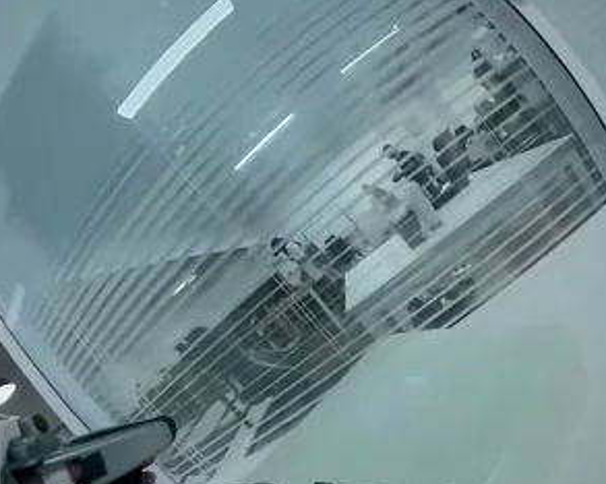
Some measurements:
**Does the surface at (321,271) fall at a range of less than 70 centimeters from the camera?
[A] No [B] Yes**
B

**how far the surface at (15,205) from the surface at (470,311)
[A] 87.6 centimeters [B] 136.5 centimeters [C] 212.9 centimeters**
A

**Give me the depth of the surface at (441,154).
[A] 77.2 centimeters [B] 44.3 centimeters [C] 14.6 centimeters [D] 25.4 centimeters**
B

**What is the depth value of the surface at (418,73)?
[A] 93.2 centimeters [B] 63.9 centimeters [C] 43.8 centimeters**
C

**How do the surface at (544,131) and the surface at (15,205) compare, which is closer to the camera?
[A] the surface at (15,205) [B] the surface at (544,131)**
B

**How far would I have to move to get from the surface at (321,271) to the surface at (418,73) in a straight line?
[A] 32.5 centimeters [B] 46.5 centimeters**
A

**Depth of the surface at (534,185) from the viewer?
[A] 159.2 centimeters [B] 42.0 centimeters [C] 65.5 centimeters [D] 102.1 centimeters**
B

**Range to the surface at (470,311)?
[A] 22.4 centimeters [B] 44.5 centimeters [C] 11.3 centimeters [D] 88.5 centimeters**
B

